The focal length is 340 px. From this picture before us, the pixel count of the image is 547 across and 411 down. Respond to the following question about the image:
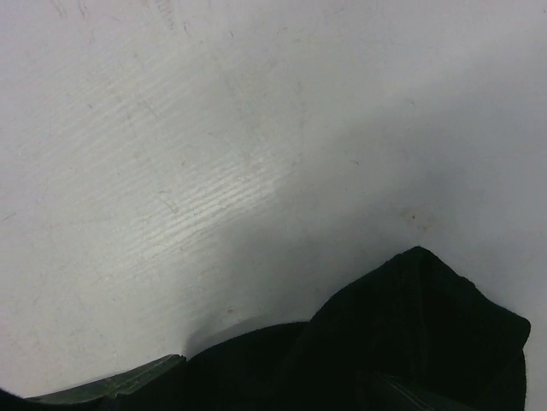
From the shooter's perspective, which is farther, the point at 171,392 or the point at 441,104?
the point at 441,104

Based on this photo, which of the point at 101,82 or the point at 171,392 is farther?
the point at 101,82

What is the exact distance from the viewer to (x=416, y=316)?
0.421 feet

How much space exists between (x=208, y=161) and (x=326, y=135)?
50 mm

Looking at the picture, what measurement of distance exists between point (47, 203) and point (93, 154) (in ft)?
0.102

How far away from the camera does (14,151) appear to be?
14.5cm

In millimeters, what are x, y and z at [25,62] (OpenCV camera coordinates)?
(-104, -60, 140)

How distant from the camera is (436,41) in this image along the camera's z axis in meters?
0.130

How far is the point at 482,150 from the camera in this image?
0.438ft

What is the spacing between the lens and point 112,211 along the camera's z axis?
146mm

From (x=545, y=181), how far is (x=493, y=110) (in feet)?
0.118

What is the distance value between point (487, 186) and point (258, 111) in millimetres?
98

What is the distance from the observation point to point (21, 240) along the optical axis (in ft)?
0.493

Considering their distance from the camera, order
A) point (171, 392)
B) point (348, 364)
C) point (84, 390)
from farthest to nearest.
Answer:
1. point (348, 364)
2. point (171, 392)
3. point (84, 390)

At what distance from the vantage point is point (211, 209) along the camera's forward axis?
0.143 metres

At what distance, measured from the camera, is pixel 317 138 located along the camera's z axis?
5.40 inches

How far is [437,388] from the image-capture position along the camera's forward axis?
0.420 ft

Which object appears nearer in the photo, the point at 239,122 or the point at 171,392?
the point at 171,392

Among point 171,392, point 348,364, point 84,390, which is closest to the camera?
point 84,390

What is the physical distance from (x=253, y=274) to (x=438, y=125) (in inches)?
3.82

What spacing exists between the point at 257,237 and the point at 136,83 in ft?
0.268

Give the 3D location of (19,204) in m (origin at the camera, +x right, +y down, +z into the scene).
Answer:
(-0.112, 0.000, 0.148)

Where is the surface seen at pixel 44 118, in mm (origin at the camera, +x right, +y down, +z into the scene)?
(-98, -37, 143)
